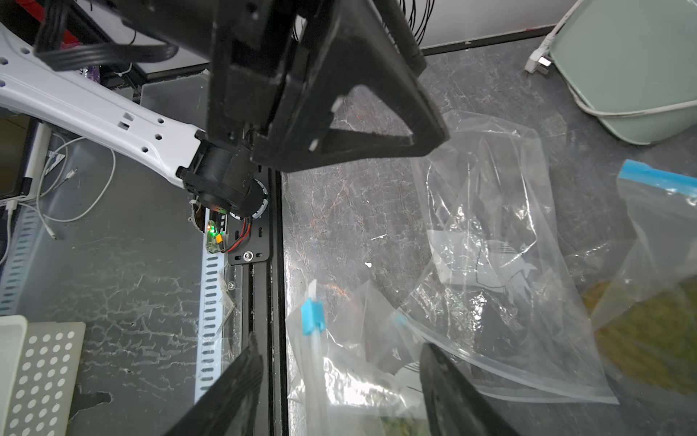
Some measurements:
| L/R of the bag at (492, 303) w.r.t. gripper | right |
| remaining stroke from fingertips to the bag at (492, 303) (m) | 0.198 |
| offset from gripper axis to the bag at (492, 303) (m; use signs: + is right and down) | [0.214, 0.171] |
